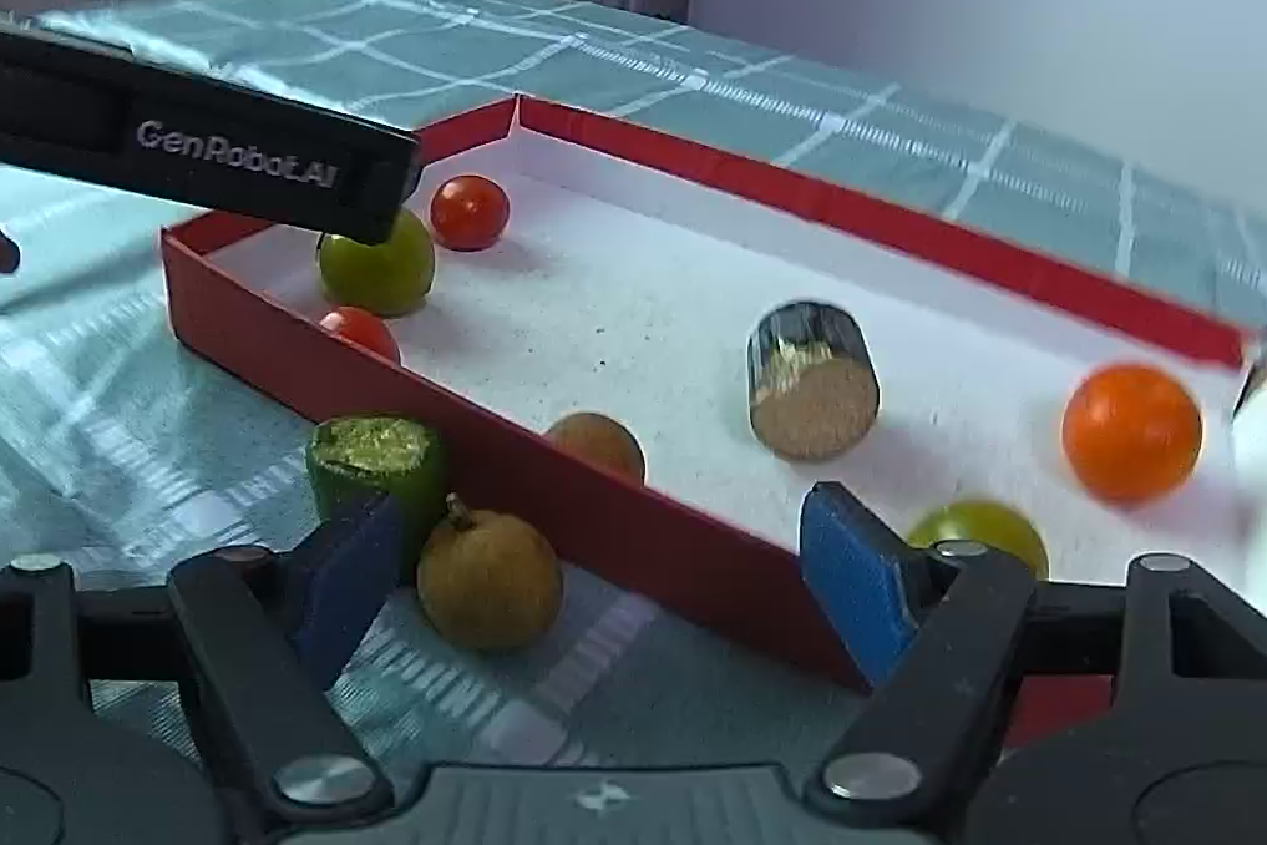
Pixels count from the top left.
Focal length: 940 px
Which is nearer in depth, the round brown fruit at pixel (488,573) or the orange fruit at pixel (1133,428)?
The round brown fruit.
Not the length, the width: how wide is the round brown fruit at pixel (488,573)?
Approx. 2.8 cm.
